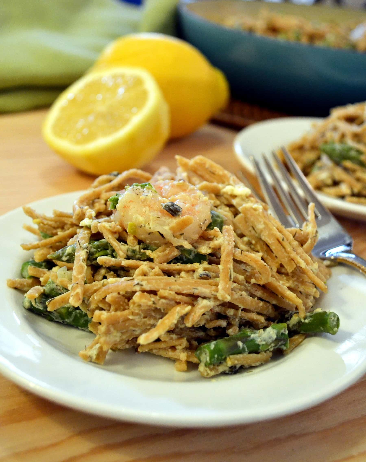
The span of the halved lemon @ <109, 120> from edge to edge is 56 mm.
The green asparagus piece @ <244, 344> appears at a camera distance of 236 mm.
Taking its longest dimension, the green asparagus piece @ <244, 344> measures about 32 mm.
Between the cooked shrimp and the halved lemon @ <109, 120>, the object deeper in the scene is the halved lemon.
